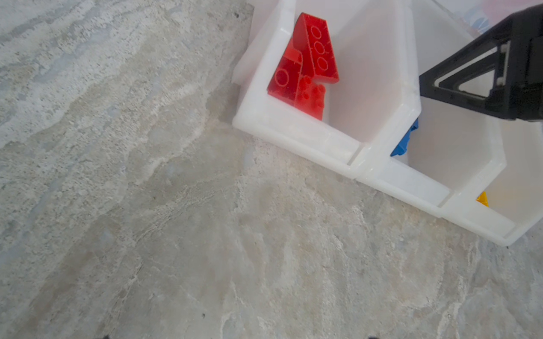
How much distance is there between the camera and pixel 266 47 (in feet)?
0.650

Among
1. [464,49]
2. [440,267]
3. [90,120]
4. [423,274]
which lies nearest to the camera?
[90,120]

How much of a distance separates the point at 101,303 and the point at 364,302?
0.213 meters

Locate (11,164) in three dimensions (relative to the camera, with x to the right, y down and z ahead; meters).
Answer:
(-0.148, -0.003, 0.147)

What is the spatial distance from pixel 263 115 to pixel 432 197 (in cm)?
19.2

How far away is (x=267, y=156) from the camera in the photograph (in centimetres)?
25.0

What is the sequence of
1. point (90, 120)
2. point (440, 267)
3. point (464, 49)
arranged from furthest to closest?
1. point (440, 267)
2. point (464, 49)
3. point (90, 120)

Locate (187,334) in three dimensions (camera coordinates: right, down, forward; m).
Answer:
(-0.054, 0.098, 0.172)

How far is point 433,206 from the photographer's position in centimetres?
30.2

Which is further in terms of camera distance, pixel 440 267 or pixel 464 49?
pixel 440 267

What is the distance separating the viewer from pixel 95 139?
17.6 cm

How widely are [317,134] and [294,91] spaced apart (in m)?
0.042

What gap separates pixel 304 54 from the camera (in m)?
0.285

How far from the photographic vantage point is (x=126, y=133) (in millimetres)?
189

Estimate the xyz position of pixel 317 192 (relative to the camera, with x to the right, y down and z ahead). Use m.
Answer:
(0.040, 0.021, 0.269)

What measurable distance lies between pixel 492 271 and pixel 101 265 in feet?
1.481

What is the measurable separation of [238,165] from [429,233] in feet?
0.798

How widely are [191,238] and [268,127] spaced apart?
0.303ft

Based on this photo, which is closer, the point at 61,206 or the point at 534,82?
the point at 61,206

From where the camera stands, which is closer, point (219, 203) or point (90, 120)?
point (90, 120)

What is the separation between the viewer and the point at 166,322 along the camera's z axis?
0.167 metres

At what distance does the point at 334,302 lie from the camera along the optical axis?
243mm

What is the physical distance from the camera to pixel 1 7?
169 millimetres
